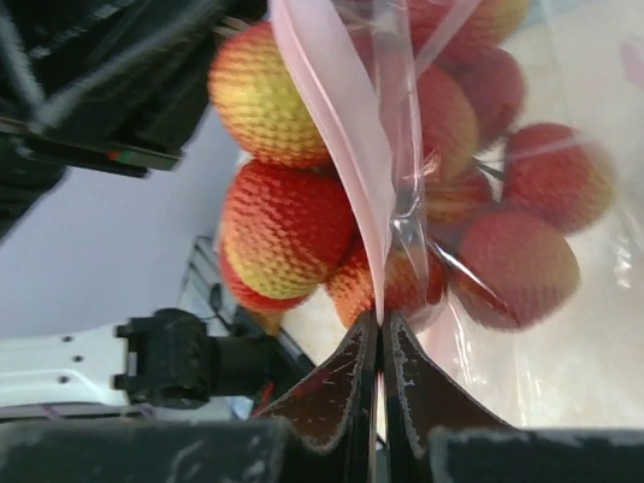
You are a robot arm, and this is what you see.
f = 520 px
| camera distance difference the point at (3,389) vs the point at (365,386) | 371 mm |
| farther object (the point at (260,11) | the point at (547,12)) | the point at (547,12) |
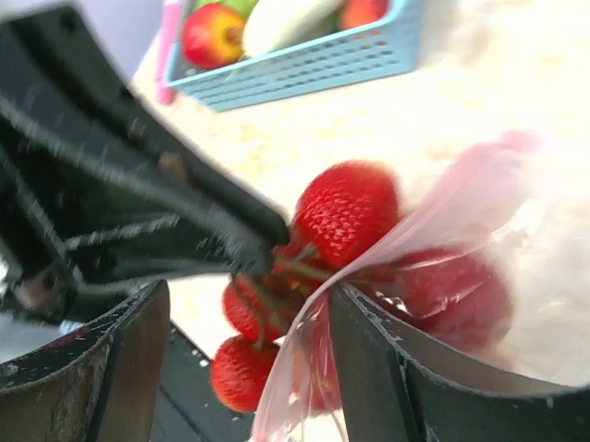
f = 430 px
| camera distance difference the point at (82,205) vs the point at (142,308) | 43 mm |
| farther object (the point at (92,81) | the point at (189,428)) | the point at (189,428) |
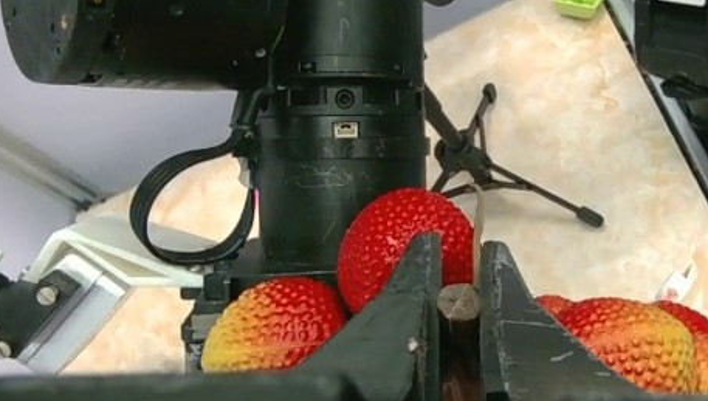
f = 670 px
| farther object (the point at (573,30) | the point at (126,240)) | the point at (573,30) |
